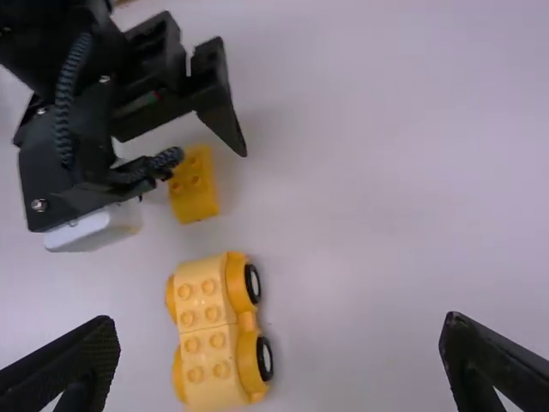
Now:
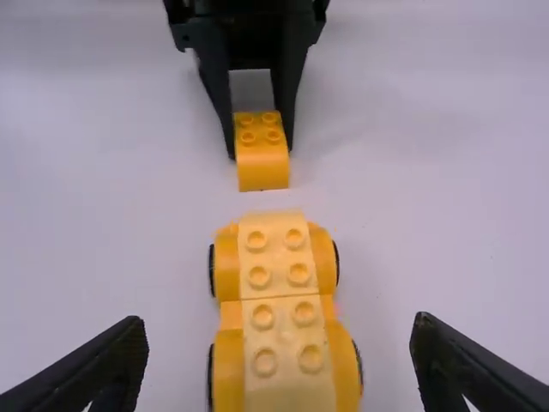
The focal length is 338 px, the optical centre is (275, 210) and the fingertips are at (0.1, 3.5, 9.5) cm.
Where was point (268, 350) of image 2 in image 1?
[196, 367]
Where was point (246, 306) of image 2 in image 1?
[182, 338]
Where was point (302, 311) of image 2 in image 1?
[216, 338]
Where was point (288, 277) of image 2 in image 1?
[205, 317]
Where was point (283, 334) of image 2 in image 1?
[204, 355]
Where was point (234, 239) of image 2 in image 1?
[173, 290]
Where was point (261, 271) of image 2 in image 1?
[188, 315]
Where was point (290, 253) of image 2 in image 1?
[206, 298]
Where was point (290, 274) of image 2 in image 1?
[205, 315]
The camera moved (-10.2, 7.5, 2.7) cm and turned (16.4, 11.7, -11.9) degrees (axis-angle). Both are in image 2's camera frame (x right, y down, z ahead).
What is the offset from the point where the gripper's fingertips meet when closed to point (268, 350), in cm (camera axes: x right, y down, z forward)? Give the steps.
Same point in image 1: (196, 367)
Lens distortion: small
With the camera's turn undone = (196, 367) rotated by (-16.4, -11.7, 11.9) degrees = (38, 494)
Shift in x = 38 − 268 = -230 px
Pixels from centre = 38 − 275 = -237 px
Depth = (focal length × move right − pixels from centre × move ahead) ÷ shift = (338 × (-10.2) − (-237) × 2.7) ÷ (-230) = (-3447.6 − (-639.9)) ÷ (-230) = -2807.7 ÷ (-230) = 12.2 cm
Right of the camera = (x − centre x) × depth ÷ focal length = (268 − 275) × 12.2 ÷ 338 = -0.3 cm
Down from the camera = (y − centre y) × depth ÷ focal length = (350 − 210) × 12.2 ÷ 338 = 5.1 cm
From the fingertips = (right, down, depth) − fingertips = (-0.3, 5.1, 12.2) − (0.1, 3.5, 9.5) = (-0.4, 1.6, 2.7) cm
Between the fingers? no
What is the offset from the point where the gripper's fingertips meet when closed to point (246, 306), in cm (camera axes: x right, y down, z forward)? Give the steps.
Same point in image 1: (182, 338)
Lens distortion: small
With the camera's turn undone = (182, 338) rotated by (-16.4, -11.7, 11.9) degrees = (33, 448)
Shift in x = 33 − 246 = -213 px
Pixels from centre = 33 − 275 = -242 px
Depth = (focal length × move right − pixels from centre × move ahead) ÷ shift = (338 × (-10.2) − (-242) × 2.7) ÷ (-213) = (-3447.6 − (-653.4)) ÷ (-213) = -2794.2 ÷ (-213) = 13.1 cm
Right of the camera = (x − centre x) × depth ÷ focal length = (246 − 275) × 13.1 ÷ 338 = -1.1 cm
Down from the camera = (y − centre y) × depth ÷ focal length = (306 − 210) × 13.1 ÷ 338 = 3.7 cm
From the fingertips = (right, down, depth) − fingertips = (-1.1, 3.7, 13.1) − (0.1, 3.5, 9.5) = (-1.2, 0.2, 3.6) cm
Between the fingers? no
